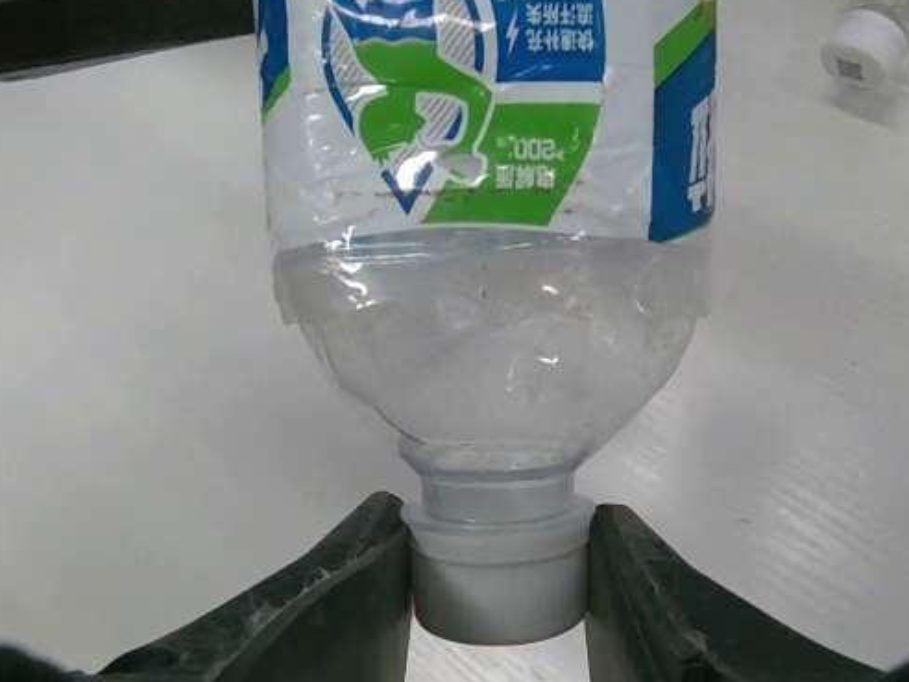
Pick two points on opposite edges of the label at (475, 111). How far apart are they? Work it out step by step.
True span: about 5.8 cm
Endpoints: (265, 111), (714, 111)
Span in pixels = 714 - 265 = 449 px
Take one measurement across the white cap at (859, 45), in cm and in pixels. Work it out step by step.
True span: about 2.8 cm
Endpoints: (836, 30), (894, 69)
Span in pixels = sqrt((894 - 836)^2 + (69 - 30)^2) = 70 px
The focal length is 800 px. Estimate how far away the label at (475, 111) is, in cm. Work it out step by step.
Depth = focal length * true span / span in pixels = 800 * 5.8 / 449 = 10.3 cm
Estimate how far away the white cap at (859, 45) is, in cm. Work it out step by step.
Depth = focal length * true span / span in pixels = 800 * 2.8 / 70 = 32.0 cm
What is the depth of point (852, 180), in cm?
34.4
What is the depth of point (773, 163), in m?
0.357
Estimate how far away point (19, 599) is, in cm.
44.0
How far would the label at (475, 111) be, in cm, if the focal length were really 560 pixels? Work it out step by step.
Depth = focal length * true span / span in pixels = 560 * 5.8 / 449 = 7.2 cm
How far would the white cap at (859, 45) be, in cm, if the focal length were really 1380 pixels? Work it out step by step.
Depth = focal length * true span / span in pixels = 1380 * 2.8 / 70 = 55.2 cm
